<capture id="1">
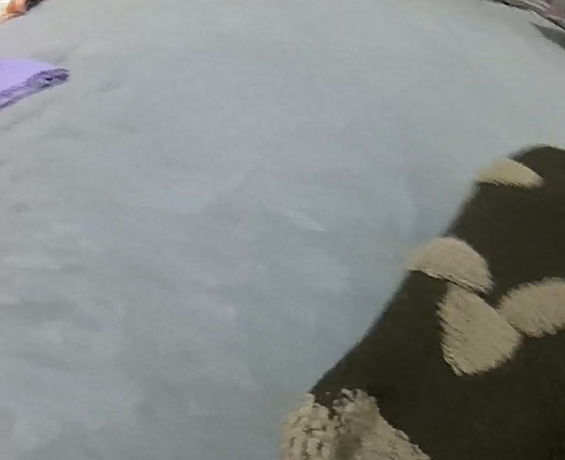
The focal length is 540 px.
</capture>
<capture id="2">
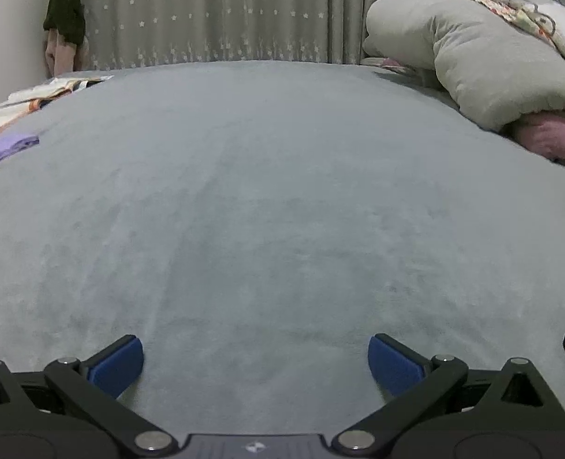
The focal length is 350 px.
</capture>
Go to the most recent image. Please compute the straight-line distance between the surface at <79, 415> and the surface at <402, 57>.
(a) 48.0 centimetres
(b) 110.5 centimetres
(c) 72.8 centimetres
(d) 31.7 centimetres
b

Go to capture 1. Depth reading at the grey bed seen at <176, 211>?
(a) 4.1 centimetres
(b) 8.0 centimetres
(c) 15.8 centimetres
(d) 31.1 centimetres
d

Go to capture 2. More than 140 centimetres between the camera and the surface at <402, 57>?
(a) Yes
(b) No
b

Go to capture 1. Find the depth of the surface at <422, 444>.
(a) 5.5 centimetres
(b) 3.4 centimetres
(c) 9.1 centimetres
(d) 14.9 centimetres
d

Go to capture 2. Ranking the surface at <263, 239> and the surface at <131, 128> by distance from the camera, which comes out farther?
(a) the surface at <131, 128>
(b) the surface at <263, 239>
a

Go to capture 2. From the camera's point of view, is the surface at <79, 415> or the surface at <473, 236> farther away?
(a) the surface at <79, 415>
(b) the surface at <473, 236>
b

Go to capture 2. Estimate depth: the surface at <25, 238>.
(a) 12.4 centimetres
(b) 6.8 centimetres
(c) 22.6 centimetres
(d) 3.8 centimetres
c

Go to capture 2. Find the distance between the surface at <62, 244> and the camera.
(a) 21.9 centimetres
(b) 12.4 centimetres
a

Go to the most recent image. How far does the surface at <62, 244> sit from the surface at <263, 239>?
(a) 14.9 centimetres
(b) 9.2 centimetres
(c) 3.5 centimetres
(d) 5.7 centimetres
a

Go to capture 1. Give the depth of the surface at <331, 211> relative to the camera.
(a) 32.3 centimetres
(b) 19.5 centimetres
a

